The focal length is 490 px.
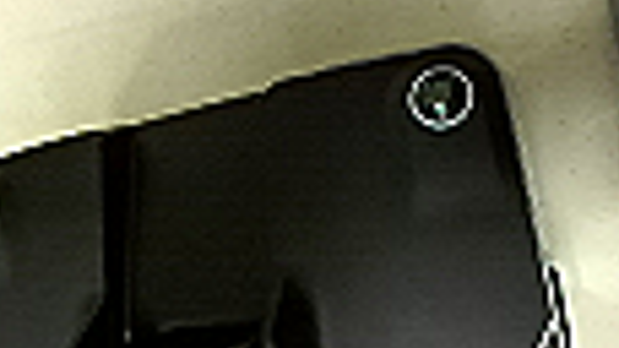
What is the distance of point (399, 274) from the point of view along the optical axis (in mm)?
411

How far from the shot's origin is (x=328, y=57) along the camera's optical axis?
76.4 centimetres

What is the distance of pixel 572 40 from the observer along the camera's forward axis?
2.116 ft

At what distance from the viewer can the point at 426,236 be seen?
40.9cm

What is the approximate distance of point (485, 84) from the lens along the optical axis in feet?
1.342

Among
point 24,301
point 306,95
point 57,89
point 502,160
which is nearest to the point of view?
point 502,160

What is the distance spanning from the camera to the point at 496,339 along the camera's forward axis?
0.382 meters

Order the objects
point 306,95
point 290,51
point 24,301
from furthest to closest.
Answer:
point 290,51 → point 24,301 → point 306,95

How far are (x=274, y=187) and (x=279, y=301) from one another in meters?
0.103

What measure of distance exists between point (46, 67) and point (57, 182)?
46.8 cm

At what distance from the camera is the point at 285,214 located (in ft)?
1.463

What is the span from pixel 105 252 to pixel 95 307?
5.6 cm

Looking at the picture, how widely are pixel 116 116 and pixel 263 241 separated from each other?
1.695 ft

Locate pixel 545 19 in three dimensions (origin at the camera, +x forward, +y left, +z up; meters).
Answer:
(0.660, -0.320, 0.210)

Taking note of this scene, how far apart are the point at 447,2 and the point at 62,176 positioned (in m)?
0.556

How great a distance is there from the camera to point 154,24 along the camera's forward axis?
0.865 metres

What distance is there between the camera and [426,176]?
415 mm

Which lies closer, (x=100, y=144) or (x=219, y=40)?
(x=100, y=144)

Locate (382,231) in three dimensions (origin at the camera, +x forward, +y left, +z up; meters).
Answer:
(0.420, -0.063, -0.049)

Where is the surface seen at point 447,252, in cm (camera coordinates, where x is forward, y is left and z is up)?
(40.2, -11.5, -6.6)

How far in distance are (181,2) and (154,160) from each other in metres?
0.394

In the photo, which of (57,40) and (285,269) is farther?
(57,40)

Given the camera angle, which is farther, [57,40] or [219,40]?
[57,40]
